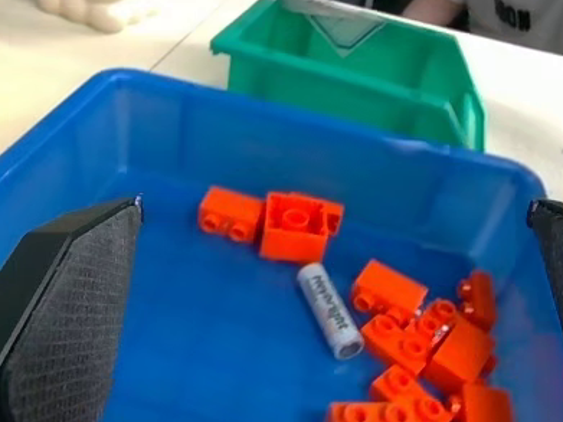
1. the depth at point x=506, y=416?
approx. 22.0 centimetres
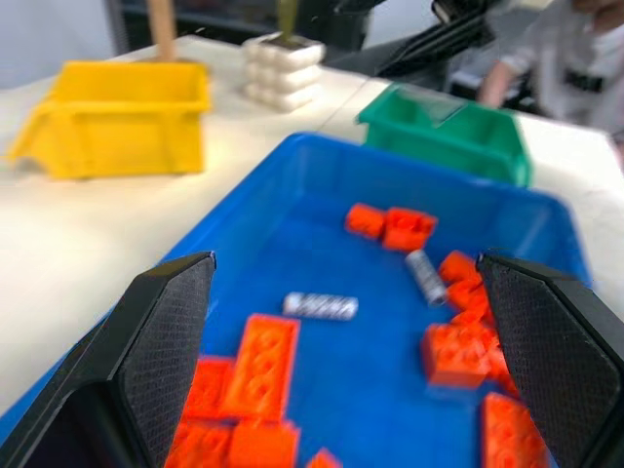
2. the depth at point x=285, y=406?
approx. 20.6 centimetres
